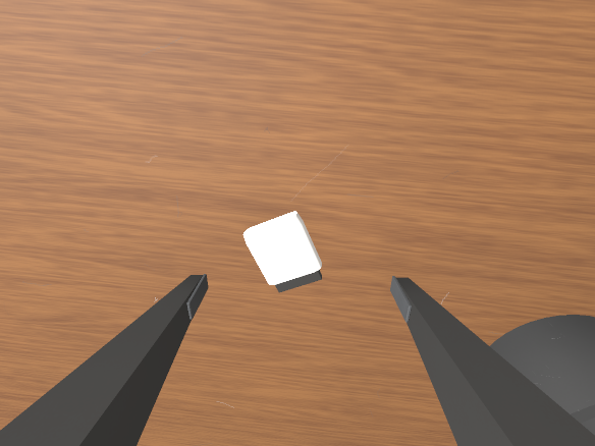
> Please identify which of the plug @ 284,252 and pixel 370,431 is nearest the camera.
The plug @ 284,252.
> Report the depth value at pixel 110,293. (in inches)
Pixel 110,293 sits about 7.0 in away.
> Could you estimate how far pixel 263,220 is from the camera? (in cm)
Maybe 15.0 cm.
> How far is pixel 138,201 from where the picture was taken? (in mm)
Pixel 138,201 sits about 149 mm away.
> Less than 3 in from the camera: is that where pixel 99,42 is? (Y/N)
N.
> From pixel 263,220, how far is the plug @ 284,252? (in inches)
~0.9 in
